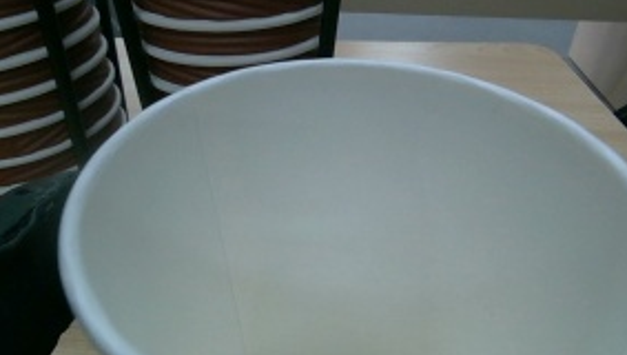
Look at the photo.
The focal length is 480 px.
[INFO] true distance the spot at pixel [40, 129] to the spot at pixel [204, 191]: 4.8 inches.
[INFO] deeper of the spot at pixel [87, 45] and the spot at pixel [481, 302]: The spot at pixel [87, 45].
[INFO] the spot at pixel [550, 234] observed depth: 3.6 inches.
